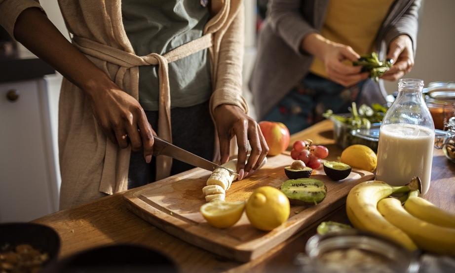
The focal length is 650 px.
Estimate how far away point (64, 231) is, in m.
0.991
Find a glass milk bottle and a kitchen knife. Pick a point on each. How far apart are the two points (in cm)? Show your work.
Glass milk bottle: at (406, 137), depth ~ 108.0 cm
Kitchen knife: at (183, 155), depth ~ 113.0 cm
Difference in the image plane ~ 37.7 cm
Depth difference = 113.0 - 108.0 = 5.0 cm
Distance = sqrt(difference in the image plane**2 + depth difference**2) = sqrt(37.7**2 + 5.0**2) = 38.0 cm
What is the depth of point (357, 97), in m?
1.661
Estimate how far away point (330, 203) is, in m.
1.036
